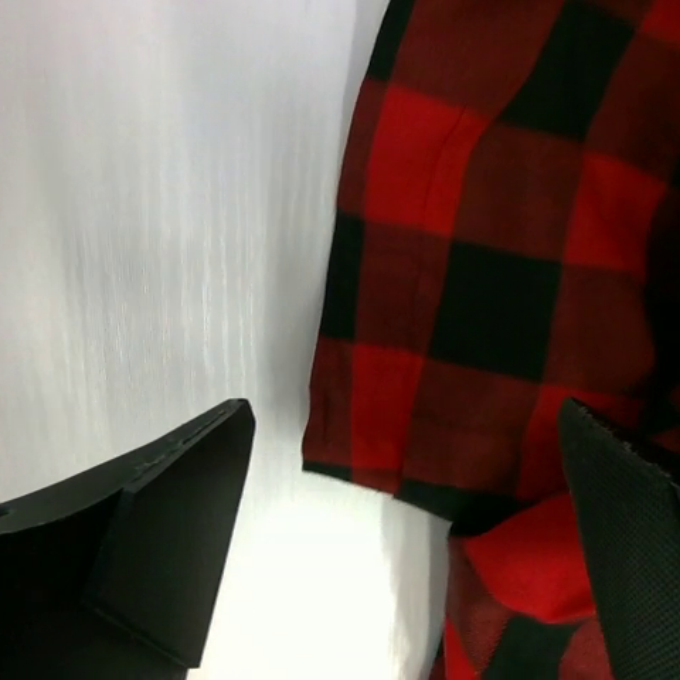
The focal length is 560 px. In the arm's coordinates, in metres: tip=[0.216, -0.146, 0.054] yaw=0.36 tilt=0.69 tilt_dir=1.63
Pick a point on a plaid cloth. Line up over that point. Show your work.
Plaid cloth: pixel (591, 197)
Where the gripper would land: (373, 375)
Gap right in the picture ≈ 0.070 m
Gap up in the picture ≈ 0.057 m
Picture right, in the arm's axes = (cos(yaw), sin(yaw)) = (cos(0.36), sin(0.36)) = (0.936, 0.352)
Picture up, in the arm's axes = (-sin(yaw), cos(yaw)) = (-0.352, 0.936)
Move = gap right · picture right + gap up · picture up = 0.070 · (0.936, 0.352) + 0.057 · (-0.352, 0.936) = (0.045, 0.078) m
New position = tip + move = (0.216, -0.146) + (0.045, 0.078) = (0.261, -0.068) m
Distance to move = √(0.045² + 0.078²) = 0.090 m
Lined up to begin with (within 0.02 m)? 0.090 ≥ 0.02, so no
